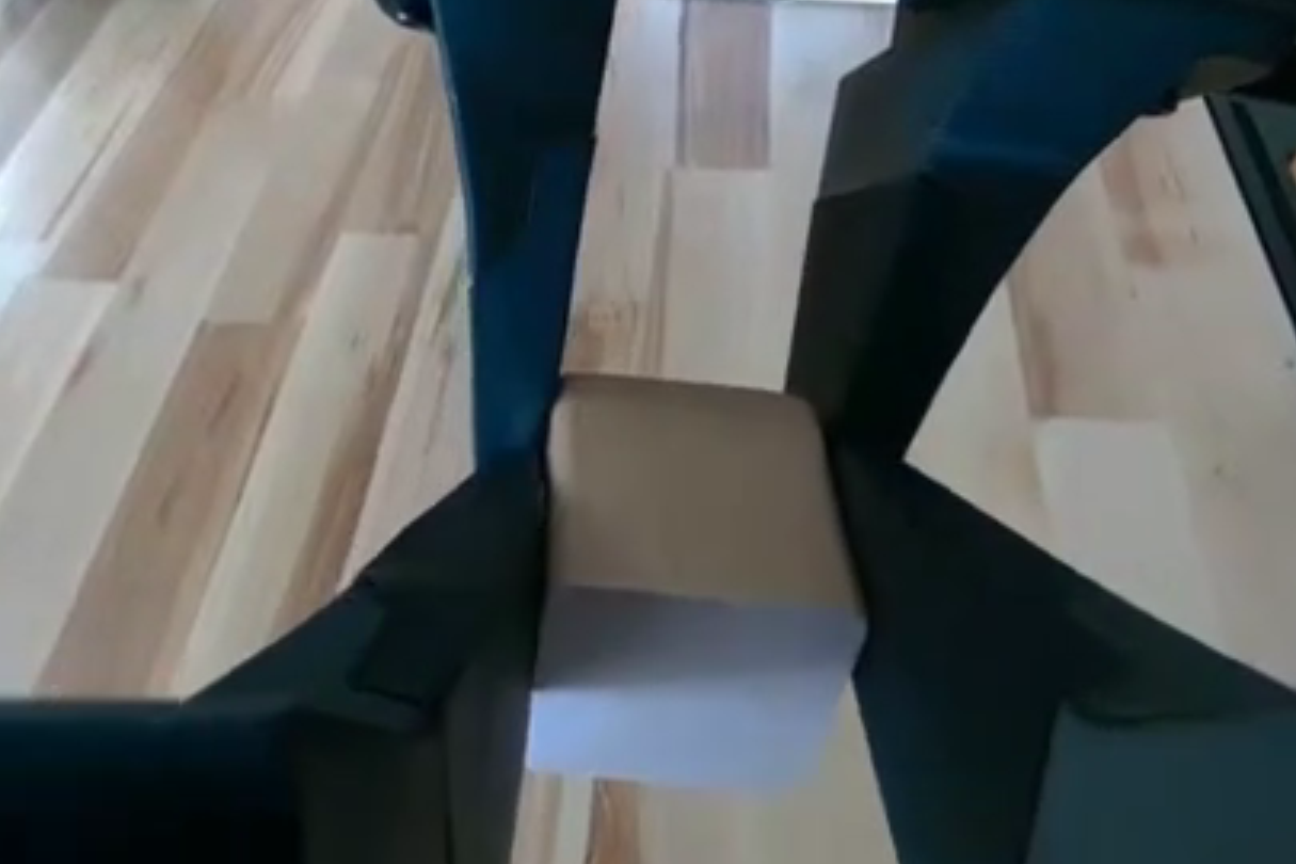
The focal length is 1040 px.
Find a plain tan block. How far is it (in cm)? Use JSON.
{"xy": [686, 542], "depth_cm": 9.4}
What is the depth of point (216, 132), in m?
0.489
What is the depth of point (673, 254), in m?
0.412
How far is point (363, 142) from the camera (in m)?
0.475
